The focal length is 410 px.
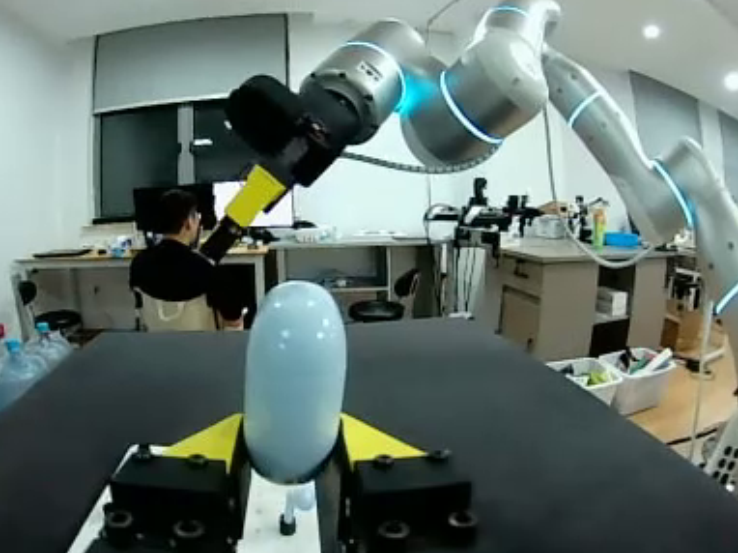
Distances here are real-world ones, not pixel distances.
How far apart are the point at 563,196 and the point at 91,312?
375.2cm

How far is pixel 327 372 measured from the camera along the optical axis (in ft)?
0.318

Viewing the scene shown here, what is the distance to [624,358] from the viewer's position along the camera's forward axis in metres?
1.699

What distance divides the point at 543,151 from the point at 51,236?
3843mm

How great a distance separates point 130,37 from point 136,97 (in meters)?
0.558

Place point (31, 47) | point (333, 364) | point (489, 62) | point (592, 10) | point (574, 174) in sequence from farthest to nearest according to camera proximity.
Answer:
point (574, 174) > point (592, 10) > point (31, 47) > point (489, 62) > point (333, 364)

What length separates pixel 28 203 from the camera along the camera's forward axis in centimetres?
197.8

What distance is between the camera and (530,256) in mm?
1765

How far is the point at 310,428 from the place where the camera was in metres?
0.096

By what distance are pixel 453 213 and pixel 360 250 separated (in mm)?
691

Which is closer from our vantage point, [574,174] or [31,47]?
[31,47]

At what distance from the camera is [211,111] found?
273.4cm

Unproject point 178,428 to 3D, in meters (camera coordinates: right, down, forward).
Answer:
(-0.176, 0.148, 0.338)

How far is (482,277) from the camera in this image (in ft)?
8.092

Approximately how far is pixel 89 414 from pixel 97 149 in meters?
3.098

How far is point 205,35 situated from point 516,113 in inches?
121.01

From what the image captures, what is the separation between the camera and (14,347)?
3.698 ft

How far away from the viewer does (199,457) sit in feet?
0.264

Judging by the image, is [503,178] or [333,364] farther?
[503,178]

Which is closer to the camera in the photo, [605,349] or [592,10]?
[605,349]

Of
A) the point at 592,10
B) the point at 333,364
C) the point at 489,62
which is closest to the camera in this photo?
the point at 333,364

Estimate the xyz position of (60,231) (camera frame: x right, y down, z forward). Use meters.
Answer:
(-2.298, -0.340, 2.412)

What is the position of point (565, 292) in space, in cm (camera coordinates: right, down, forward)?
(91.0, 7.8, 172.1)
